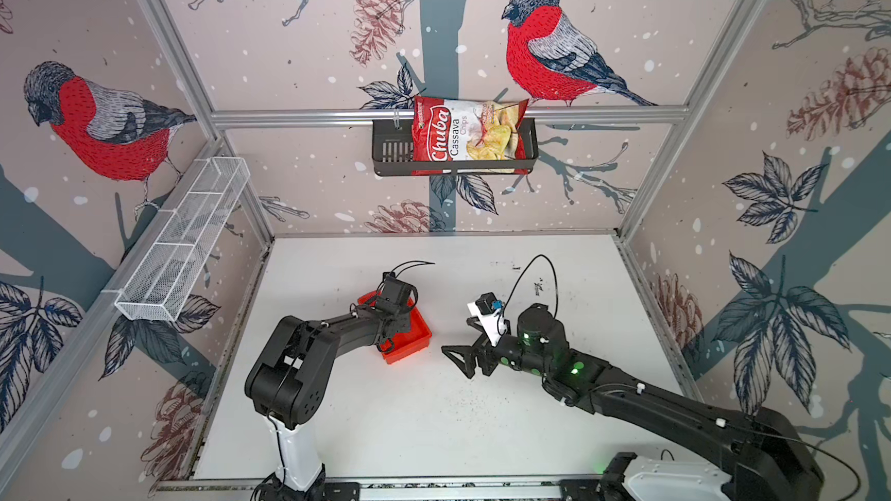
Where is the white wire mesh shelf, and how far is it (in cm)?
(191, 224), 82.6 cm
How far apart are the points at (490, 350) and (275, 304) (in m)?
0.68
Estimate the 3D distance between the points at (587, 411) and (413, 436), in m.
0.41
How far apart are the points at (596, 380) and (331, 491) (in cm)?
56.5
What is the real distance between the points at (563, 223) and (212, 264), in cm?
106.9
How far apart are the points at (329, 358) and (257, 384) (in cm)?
10.2
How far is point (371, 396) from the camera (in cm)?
90.2
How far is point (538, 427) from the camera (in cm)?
84.8
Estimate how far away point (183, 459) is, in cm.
85.0
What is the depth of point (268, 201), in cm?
117.4
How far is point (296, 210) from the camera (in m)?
1.21
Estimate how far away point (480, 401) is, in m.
0.88
